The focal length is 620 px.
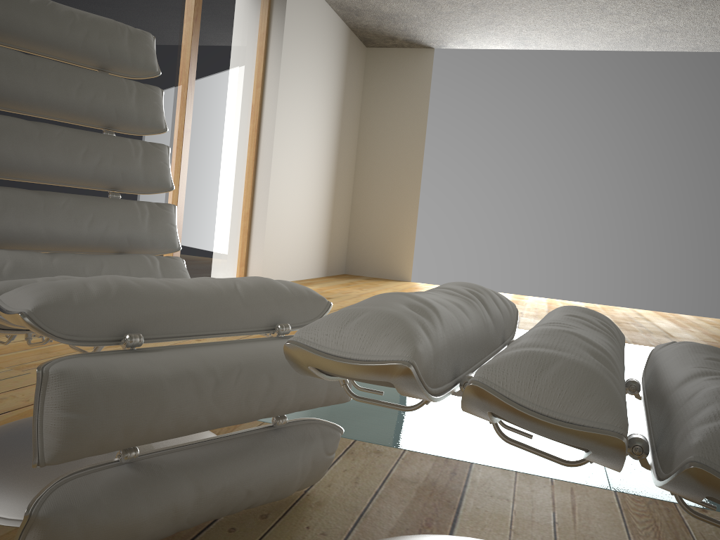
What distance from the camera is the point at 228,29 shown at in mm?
4212

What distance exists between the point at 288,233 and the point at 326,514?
4168 mm

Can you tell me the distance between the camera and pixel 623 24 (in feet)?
17.4

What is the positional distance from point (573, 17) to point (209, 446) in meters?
5.24

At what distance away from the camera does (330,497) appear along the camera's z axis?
1.16 metres

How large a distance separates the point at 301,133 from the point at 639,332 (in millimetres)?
3002

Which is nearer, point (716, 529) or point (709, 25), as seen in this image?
point (716, 529)

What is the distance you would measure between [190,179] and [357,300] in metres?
1.40

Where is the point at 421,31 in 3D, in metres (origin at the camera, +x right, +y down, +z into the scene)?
(0.59, -2.11, 5.98)

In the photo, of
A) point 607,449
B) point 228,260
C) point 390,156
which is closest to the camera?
point 607,449

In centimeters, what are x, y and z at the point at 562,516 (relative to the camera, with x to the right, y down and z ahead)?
(38, 50, 118)

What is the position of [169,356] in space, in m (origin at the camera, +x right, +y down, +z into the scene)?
(-0.27, 0.15, 0.88)

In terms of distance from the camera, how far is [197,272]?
4.15m

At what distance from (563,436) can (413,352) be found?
132mm

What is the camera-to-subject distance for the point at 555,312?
2.70 ft

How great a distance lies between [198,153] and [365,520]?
3.30 m

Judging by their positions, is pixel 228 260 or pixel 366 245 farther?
pixel 366 245

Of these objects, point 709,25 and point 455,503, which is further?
point 709,25

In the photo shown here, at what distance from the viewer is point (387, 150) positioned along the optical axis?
6.64 meters

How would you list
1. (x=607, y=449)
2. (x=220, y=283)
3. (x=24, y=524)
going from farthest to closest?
(x=220, y=283), (x=24, y=524), (x=607, y=449)

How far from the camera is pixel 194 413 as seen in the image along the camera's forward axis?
0.87 metres

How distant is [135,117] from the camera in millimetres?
1537

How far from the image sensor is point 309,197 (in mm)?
5539
